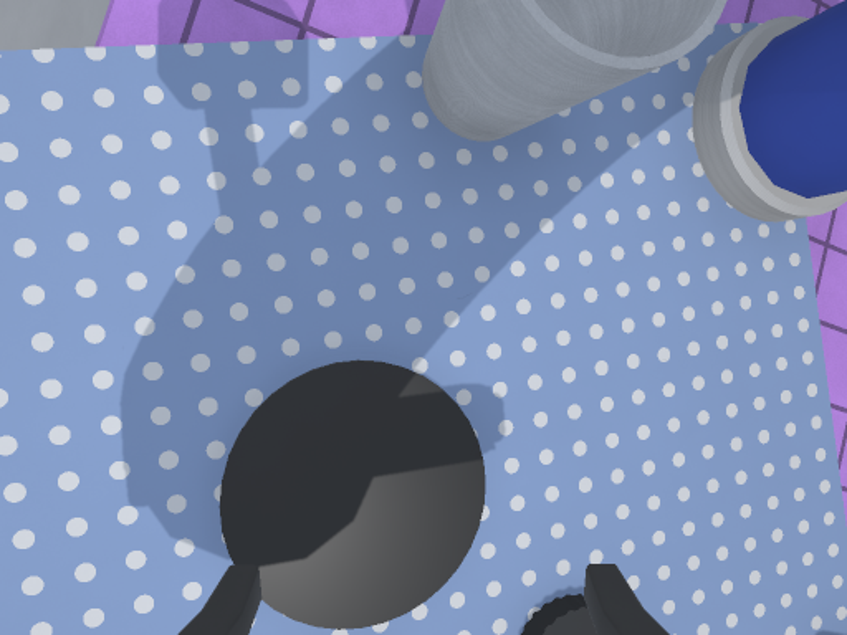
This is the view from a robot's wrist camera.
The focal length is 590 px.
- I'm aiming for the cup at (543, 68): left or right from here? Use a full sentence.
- From the hand's current position, the cup at (543, 68) is to the right.
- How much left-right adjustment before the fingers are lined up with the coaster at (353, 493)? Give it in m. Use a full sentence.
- The lateral offset of the coaster at (353, 493) from the gripper fingertips is 0.026 m to the left.
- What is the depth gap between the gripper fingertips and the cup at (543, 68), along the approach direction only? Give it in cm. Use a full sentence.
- The forward offset of the cup at (543, 68) from the gripper's fingertips along the gripper's pointing direction is 3.9 cm.
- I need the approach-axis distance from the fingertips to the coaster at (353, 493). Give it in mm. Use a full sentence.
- Projected onto the approach axis, the distance from the fingertips to the coaster at (353, 493) comes to 65 mm.
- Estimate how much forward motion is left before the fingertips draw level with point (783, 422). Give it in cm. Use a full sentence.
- Only counting the approach direction, point (783, 422) is forward of the fingertip plane by 12.6 cm.
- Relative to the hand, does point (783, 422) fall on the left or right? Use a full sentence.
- From the hand's current position, point (783, 422) is to the right.
